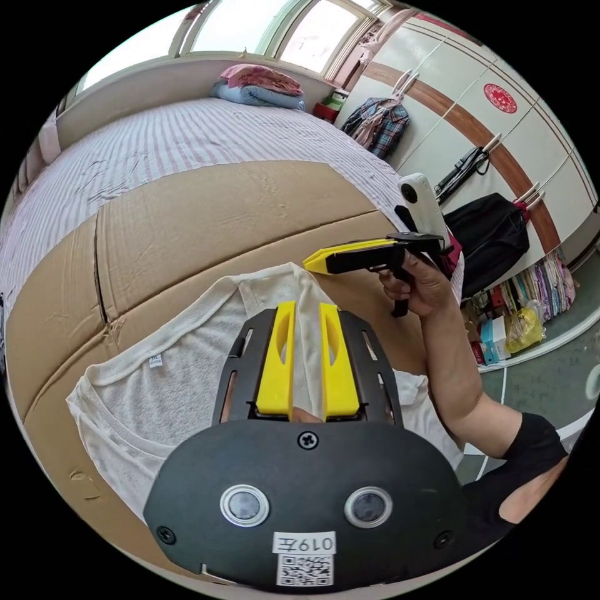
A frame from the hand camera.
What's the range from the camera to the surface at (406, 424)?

26.2cm.

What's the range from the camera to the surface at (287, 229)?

34.7cm.

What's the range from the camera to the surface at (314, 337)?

26.7cm.

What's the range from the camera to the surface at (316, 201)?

42.7cm.

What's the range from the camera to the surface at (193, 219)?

27.7cm.

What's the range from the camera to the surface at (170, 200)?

27.1cm.

